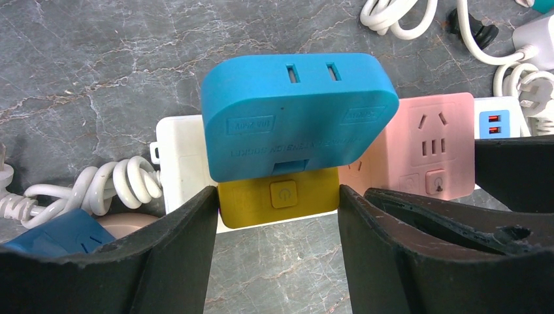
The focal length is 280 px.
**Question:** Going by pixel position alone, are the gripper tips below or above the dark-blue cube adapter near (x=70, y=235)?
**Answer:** Above

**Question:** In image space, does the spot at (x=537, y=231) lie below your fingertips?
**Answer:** Yes

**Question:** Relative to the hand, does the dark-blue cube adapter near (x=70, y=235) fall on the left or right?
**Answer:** Left

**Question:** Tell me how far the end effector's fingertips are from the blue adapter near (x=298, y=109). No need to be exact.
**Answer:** 3 inches

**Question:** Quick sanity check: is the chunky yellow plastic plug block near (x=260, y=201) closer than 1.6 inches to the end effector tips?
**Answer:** Yes

